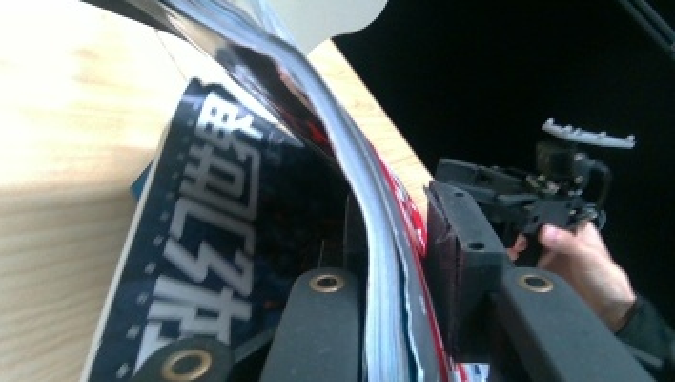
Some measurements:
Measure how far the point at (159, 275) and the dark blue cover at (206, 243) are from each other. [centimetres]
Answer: about 2.8 centimetres
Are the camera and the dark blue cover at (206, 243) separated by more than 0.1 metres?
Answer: yes
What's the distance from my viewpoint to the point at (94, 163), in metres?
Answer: about 0.239 metres
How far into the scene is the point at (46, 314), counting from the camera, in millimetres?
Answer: about 180 millimetres
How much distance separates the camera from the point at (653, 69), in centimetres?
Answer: about 96.6 centimetres
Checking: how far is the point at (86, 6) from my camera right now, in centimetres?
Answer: about 31.5 centimetres
